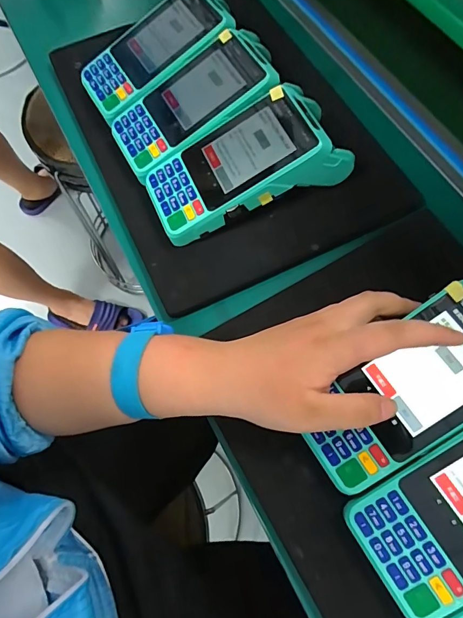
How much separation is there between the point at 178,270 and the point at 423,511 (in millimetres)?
243

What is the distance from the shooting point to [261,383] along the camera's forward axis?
239 millimetres

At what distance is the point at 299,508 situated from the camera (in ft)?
0.85

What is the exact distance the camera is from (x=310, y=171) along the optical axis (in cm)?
32.1

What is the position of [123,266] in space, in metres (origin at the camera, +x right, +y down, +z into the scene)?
(-0.386, -0.151, 1.428)

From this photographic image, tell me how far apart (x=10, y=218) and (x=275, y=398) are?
1.44 meters

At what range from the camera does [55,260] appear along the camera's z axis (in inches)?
60.11

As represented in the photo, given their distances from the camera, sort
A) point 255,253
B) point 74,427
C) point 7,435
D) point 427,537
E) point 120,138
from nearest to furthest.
point 427,537 → point 7,435 → point 74,427 → point 255,253 → point 120,138

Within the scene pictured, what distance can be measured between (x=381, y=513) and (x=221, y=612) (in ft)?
0.81

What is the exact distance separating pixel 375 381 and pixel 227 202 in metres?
0.18

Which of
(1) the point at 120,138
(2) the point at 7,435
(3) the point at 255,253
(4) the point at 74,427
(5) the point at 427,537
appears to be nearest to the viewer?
(5) the point at 427,537

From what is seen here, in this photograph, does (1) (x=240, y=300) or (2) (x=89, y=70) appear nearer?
(1) (x=240, y=300)

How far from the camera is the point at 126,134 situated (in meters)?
0.37

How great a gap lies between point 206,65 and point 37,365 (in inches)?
11.63

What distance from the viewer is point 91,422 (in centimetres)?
30.0

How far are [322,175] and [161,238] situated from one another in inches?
5.82

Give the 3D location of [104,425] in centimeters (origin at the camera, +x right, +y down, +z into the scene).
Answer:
(-9.8, 8.9, 30.4)

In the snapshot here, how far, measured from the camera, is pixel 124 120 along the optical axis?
0.37 m

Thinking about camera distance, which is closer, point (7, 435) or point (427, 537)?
point (427, 537)

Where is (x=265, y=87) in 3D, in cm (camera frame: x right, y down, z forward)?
(2.8, -18.4, 33.0)

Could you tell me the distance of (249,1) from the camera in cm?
47.8

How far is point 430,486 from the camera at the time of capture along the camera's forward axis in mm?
233
